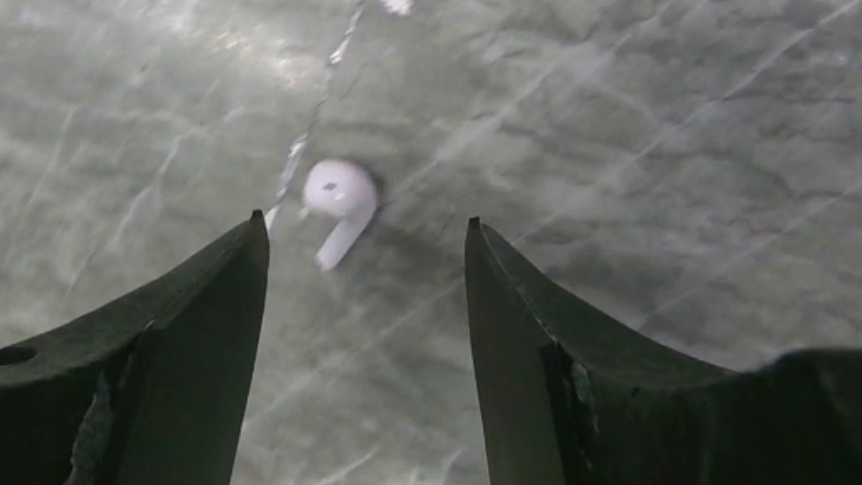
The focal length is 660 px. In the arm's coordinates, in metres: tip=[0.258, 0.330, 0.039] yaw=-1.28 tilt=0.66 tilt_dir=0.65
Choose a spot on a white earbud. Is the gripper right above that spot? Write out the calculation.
White earbud: at (339, 191)
Where the gripper would land: (394, 200)
Offset right in the image ≈ -0.011 m
Offset up in the image ≈ 0.005 m
Image right, in the arm's axes = (cos(yaw), sin(yaw)) = (cos(-1.28), sin(-1.28)) = (0.287, -0.958)
Image up, in the arm's axes = (-sin(yaw), cos(yaw)) = (0.958, 0.287)
Move = offset right * image right + offset up * image up = -0.011 * (0.287, -0.958) + 0.005 * (0.958, 0.287) = (0.002, 0.012) m
Target = tip + move = (0.258, 0.330) + (0.002, 0.012) = (0.260, 0.342) m
Length of the move = sqrt(0.002^2 + 0.012^2) = 0.012 m
Lined up (within 0.02 m)? 0.012 < 0.02, so yes
